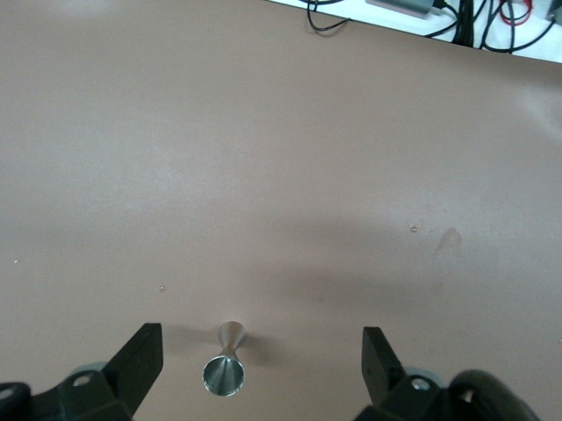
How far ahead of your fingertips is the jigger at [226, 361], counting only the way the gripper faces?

22.4 cm.

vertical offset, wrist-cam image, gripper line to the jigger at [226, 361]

13.2 cm down.

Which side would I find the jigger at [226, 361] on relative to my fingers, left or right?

Left.

